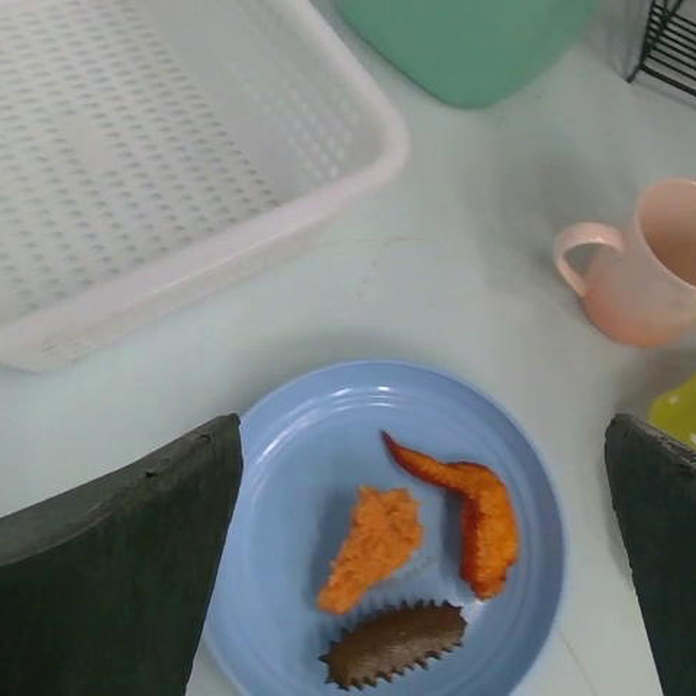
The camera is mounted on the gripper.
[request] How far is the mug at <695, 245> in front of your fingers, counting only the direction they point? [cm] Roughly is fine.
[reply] 24 centimetres.
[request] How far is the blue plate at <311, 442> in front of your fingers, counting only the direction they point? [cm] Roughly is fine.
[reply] 11 centimetres.
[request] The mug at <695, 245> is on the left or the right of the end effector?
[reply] Right, that's it.
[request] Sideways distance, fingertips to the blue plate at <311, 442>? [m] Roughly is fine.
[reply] I'd say 0.07 metres left.
